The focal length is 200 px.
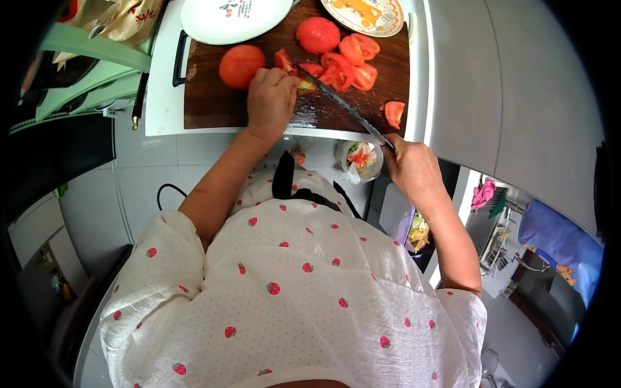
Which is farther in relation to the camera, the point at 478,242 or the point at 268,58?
the point at 478,242

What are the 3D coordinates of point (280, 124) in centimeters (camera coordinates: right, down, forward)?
(-3.9, -9.9, 27.5)

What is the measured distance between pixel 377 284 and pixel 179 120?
0.402m

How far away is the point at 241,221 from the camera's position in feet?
0.630

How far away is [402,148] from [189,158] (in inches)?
45.15

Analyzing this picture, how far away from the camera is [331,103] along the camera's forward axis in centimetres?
33.2

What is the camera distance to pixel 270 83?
24.7 centimetres

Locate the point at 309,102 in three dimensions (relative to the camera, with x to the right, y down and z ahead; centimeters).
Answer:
(0.4, -15.8, 32.7)

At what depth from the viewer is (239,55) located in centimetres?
22.8

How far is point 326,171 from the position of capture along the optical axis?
1.247 m

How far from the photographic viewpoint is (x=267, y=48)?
264 millimetres

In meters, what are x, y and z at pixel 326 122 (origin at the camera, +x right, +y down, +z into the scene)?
(0.035, -0.129, 0.352)

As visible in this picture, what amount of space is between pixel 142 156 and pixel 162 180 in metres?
0.213

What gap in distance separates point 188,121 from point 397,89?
1.347 ft

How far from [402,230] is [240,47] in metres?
0.750

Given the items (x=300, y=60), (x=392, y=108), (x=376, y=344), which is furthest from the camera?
(x=392, y=108)

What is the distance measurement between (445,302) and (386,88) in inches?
15.21

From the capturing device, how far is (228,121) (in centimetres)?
29.8

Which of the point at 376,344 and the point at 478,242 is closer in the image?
the point at 376,344

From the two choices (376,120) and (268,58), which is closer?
(268,58)

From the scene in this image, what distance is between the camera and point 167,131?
30.3cm

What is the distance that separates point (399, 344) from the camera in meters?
0.111

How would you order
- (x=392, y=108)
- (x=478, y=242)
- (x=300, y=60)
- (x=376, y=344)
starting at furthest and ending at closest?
(x=478, y=242)
(x=392, y=108)
(x=300, y=60)
(x=376, y=344)
